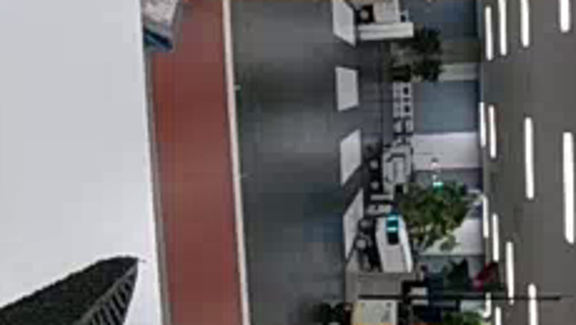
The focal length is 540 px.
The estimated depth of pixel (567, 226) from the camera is 6.00 metres.
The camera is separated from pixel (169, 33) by 2.11 metres.
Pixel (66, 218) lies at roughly 0.43 metres from the camera.
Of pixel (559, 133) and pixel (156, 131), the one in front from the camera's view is pixel (156, 131).
